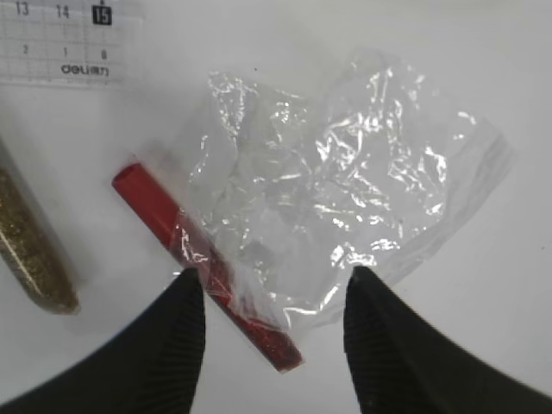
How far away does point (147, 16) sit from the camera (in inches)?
5.62

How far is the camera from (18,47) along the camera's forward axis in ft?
0.381

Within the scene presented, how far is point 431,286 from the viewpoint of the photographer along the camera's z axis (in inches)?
9.70

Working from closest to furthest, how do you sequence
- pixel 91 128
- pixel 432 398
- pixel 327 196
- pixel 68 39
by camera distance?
pixel 432 398
pixel 68 39
pixel 91 128
pixel 327 196

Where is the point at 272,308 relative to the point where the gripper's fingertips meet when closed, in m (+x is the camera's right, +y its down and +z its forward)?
(-0.002, 0.029, 0.075)

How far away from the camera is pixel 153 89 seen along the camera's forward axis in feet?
0.497

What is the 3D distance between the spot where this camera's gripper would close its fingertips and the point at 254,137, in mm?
70

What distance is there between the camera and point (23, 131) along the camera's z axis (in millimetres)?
141

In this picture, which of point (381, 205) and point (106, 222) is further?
point (381, 205)

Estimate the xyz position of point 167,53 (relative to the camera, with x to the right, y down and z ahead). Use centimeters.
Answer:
(-3.9, -4.8, 14.9)

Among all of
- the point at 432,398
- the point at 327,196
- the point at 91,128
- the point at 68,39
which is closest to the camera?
the point at 432,398

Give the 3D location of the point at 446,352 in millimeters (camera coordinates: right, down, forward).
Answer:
(30, 29, 76)

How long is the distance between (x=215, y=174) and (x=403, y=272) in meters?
0.123

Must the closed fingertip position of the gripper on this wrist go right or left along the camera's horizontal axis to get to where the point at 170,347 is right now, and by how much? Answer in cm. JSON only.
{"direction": "left", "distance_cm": 1.9}

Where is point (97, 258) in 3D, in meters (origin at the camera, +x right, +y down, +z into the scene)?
(-0.070, 0.026, 0.166)

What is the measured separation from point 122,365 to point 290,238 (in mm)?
126

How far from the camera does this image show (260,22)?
0.516 feet

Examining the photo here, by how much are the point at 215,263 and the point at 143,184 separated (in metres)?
0.046

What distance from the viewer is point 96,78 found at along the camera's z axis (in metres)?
0.123

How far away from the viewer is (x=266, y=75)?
0.542ft

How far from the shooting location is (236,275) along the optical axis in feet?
0.601

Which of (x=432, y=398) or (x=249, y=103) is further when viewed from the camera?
(x=249, y=103)

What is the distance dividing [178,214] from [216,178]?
0.069ft

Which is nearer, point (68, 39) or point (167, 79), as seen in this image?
point (68, 39)

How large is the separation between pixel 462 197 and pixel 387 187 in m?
0.054

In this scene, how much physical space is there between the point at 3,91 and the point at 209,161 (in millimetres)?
71

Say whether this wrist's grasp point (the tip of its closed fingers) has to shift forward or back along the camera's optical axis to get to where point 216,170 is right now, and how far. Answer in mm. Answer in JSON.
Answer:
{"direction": "forward", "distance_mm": 50}
